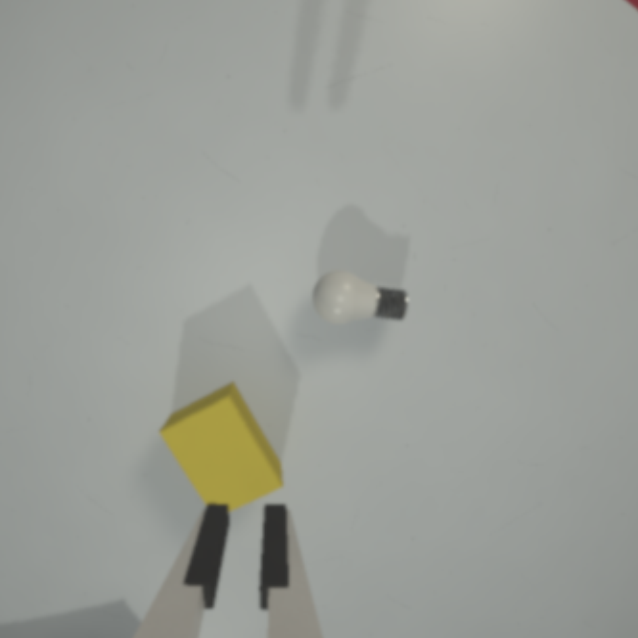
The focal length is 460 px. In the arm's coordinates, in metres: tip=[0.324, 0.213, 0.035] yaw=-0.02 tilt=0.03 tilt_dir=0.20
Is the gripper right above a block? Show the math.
Block: at (223, 449)
Where the gripper would land: (252, 443)
Gap right in the image ≈ -0.013 m
Gap up in the image ≈ -0.002 m
Image right, in the arm's axes = (cos(yaw), sin(yaw)) = (cos(-0.02), sin(-0.02)) = (1.000, -0.020)
Image up, in the arm's axes = (-sin(yaw), cos(yaw)) = (0.020, 1.000)
Move = gap right · image right + gap up · image up = -0.013 · (1.000, -0.020) + (-0.002) · (0.020, 1.000) = (-0.013, -0.002) m
Target = tip + move = (0.324, 0.213) + (-0.013, -0.002) = (0.311, 0.211) m
Length of the move = √((-0.013)² + (-0.002)²) = 0.013 m
Lined up (within 0.02 m)? 0.013 < 0.02, so yes
